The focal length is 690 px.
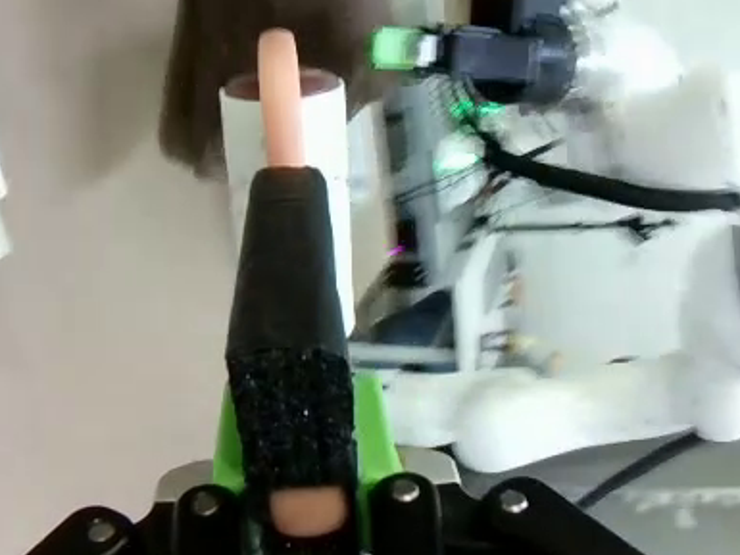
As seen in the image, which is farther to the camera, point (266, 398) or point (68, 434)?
point (68, 434)

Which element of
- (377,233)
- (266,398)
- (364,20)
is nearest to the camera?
(266,398)

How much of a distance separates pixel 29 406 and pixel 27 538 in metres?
0.093

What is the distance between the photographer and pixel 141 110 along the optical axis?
51.2 centimetres

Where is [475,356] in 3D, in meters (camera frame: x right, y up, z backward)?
(0.376, -0.279, -2.423)

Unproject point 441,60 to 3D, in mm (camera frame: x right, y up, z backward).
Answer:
(45, 130, -403)

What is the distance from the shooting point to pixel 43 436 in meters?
0.424

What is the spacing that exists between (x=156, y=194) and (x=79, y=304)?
12.3 cm

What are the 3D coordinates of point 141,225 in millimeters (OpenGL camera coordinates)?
(-178, 40, -520)

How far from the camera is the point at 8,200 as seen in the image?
0.389 m

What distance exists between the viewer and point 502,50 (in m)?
0.414

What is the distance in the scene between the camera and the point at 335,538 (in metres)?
0.109

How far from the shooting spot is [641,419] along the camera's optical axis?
908 mm

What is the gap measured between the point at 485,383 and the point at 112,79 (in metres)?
0.705

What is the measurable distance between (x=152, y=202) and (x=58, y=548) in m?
0.470

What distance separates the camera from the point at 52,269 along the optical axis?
432mm

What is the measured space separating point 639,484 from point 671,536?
1.546 ft

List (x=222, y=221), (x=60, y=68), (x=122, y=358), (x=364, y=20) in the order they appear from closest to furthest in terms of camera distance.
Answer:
(x=364, y=20) < (x=60, y=68) < (x=122, y=358) < (x=222, y=221)

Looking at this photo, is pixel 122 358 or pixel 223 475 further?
pixel 122 358

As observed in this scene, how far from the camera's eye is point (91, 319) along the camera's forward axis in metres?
0.470

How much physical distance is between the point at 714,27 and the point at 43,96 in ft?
12.140

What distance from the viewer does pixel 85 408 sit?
467mm

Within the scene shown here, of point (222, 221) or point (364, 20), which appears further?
point (222, 221)
